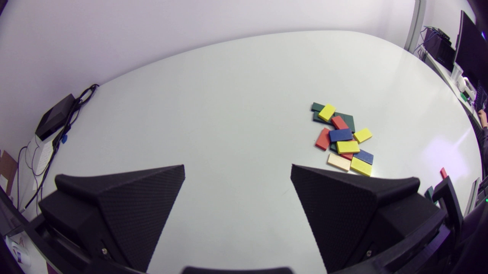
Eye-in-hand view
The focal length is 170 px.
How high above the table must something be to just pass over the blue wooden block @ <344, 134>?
It reaches 0.018 m.

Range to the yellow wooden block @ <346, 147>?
About 0.240 m.

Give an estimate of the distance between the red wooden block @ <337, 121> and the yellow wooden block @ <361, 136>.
My estimate is 0.055 m.

